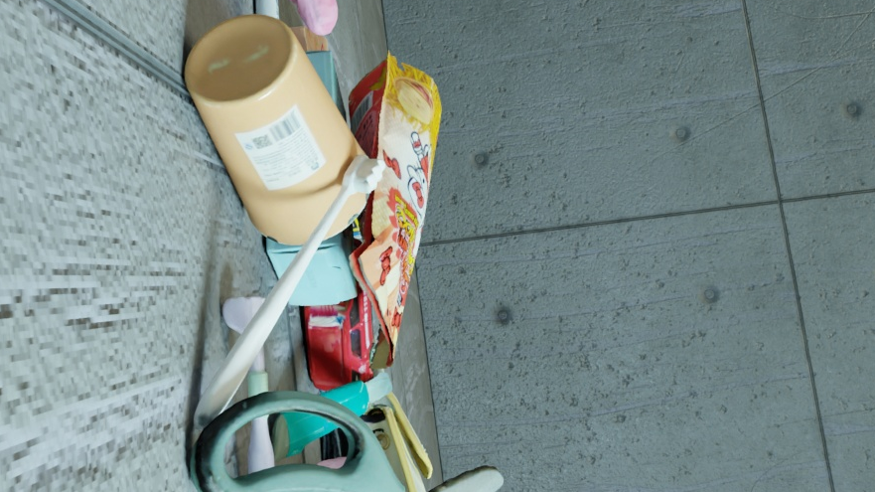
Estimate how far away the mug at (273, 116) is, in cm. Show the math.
Edge pixels: (205, 33), (315, 228)
Actual span across the line of sight ≈ 12.0 cm
Apparent span = √((315 − 205)² + (228 − 33)²) = 224 px
Focal length ≈ 910 px
Distance = focal length × actual span / apparent span = 910 × 12.0 / 224 = 48.8 cm
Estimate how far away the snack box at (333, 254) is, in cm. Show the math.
Edge pixels: (308, 50), (324, 304)
Actual span across the line of sight ≈ 18.1 cm
Apparent span = √((324 − 308)² + (304 − 50)²) = 255 px
Distance = focal length × actual span / apparent span = 910 × 18.1 / 255 = 64.6 cm
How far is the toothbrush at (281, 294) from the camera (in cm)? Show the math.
Edge pixels: (374, 159), (196, 426)
Actual span across the line of sight ≈ 15.6 cm
Apparent span = √((374 − 196)² + (426 − 159)²) = 321 px
Distance = focal length × actual span / apparent span = 910 × 15.6 / 321 = 44.2 cm
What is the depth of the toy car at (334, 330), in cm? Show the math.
Edge pixels: (356, 282), (356, 379)
Actual span across the line of sight ≈ 7.3 cm
Apparent span = 379 − 282 = 97 px
Distance = focal length × actual span / apparent span = 910 × 7.3 / 97 = 68.5 cm
